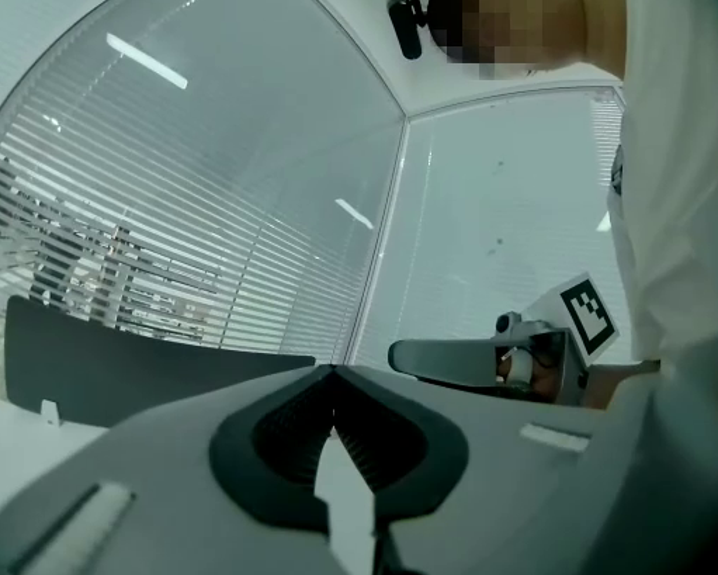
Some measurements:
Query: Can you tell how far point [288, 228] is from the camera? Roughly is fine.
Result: 58 centimetres
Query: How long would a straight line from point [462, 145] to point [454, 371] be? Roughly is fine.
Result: 107 centimetres
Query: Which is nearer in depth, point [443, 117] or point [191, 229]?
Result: point [191, 229]
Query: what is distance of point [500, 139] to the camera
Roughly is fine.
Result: 72 centimetres
